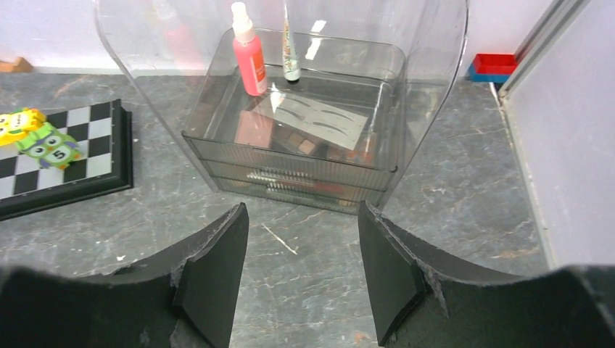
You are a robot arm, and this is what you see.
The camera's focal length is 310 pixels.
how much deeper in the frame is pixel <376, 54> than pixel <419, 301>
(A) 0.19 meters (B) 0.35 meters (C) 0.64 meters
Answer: B
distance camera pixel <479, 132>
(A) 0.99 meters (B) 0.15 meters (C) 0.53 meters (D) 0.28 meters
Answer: C
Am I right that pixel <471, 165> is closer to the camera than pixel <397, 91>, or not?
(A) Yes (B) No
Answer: B
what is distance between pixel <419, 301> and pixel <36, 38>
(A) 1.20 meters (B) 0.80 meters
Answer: B
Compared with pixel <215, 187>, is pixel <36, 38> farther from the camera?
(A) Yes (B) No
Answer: A
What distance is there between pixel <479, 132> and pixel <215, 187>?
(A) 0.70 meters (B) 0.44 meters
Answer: B
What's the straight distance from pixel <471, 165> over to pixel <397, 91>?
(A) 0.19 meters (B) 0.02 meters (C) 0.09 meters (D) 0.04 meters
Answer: A
